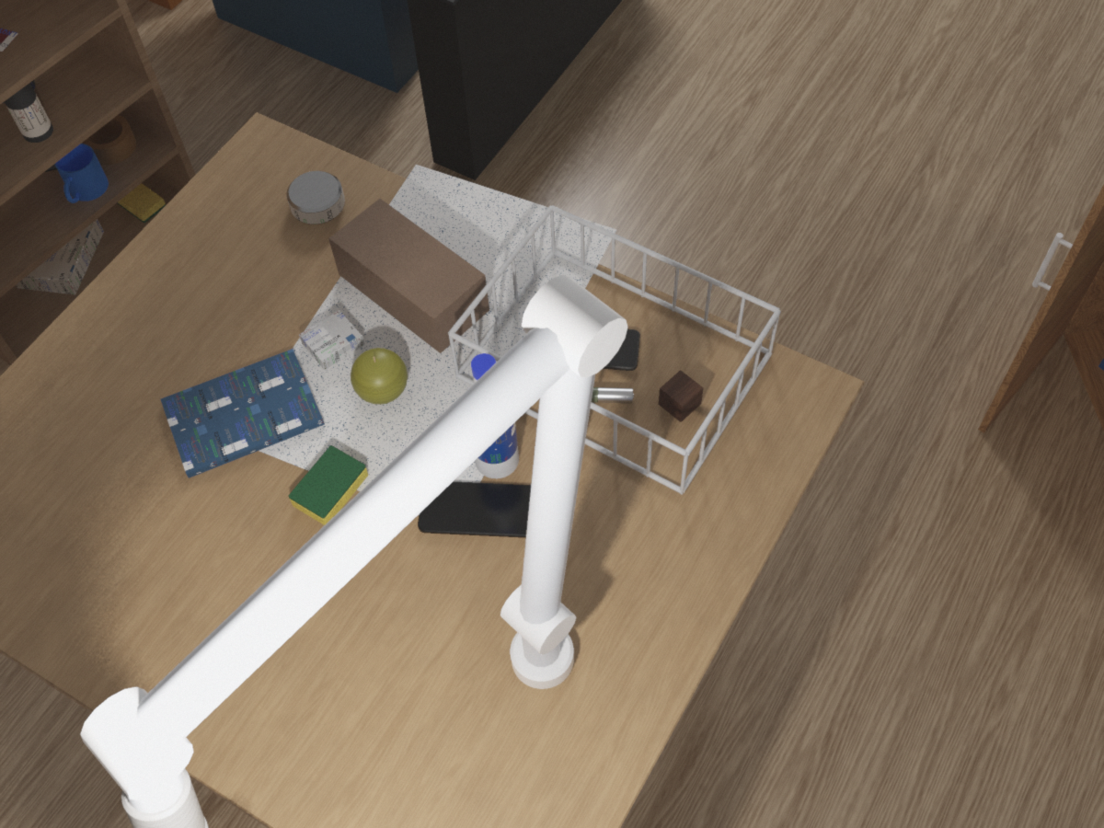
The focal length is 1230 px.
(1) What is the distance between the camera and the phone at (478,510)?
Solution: About 162 centimeters from the camera.
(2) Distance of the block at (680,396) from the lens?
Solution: It's 166 centimeters away.
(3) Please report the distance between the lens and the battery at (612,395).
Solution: I'd estimate 169 centimeters.
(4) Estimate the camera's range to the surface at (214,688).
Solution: Close to 95 centimeters.
